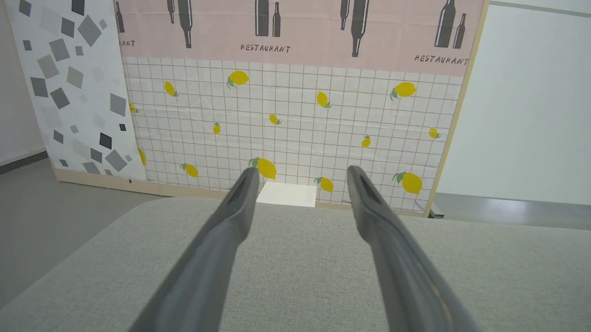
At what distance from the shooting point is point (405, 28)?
726 mm

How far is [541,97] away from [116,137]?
184.3 centimetres

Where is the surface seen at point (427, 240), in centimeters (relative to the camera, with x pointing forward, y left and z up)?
(35.5, -21.2, -13.1)

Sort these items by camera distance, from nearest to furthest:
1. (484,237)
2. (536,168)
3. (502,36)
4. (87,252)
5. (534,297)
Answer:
(534,297) < (87,252) < (484,237) < (502,36) < (536,168)

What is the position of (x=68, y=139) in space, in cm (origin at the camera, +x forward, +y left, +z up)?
(104.9, 107.8, 9.2)

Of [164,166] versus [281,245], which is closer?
[281,245]

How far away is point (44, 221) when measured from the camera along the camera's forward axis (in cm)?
90.9

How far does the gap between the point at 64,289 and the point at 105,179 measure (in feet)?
3.588

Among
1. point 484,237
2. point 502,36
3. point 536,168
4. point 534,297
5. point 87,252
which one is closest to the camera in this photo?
point 534,297

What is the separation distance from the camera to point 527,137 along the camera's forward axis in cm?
95.9

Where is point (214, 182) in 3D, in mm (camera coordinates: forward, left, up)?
(1032, 360, -109)

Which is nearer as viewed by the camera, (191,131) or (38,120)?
(191,131)

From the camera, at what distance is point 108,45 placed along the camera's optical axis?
85.4cm

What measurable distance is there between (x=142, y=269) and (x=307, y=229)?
0.236 metres

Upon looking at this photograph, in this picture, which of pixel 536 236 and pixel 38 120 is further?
pixel 38 120

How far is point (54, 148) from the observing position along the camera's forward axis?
1084mm

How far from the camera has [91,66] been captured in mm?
894

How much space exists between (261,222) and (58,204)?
122.2 cm

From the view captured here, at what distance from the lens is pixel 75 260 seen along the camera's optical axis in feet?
0.977

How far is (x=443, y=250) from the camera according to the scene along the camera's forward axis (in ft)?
1.096

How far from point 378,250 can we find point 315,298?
0.665 feet

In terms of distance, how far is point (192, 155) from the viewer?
995 mm

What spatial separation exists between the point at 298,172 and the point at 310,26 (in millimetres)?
540
